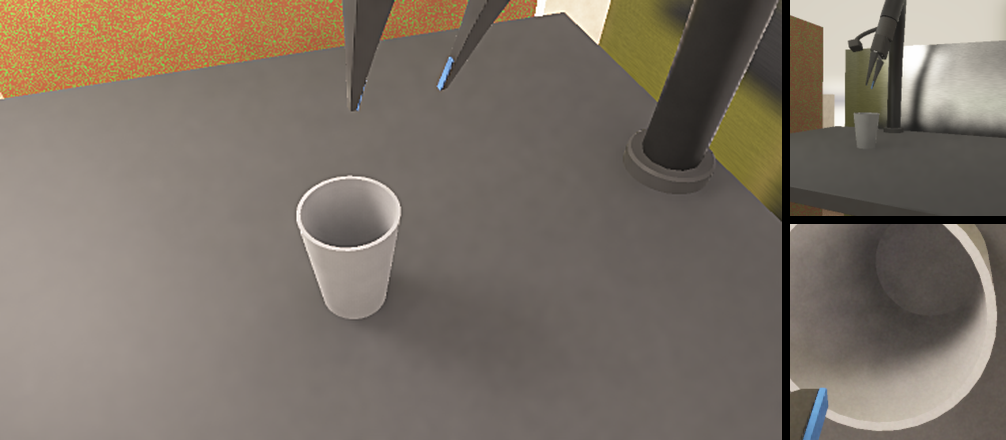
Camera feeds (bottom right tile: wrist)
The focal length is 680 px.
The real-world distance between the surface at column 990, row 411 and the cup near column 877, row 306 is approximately 7.6 cm.
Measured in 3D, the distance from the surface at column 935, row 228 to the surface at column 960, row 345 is 7.2 cm.
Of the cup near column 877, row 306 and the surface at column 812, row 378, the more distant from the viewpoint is the cup near column 877, row 306.
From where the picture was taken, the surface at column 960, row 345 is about 25.6 cm away.
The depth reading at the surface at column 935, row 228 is 30.5 cm.
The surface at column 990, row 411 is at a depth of 32.6 cm.
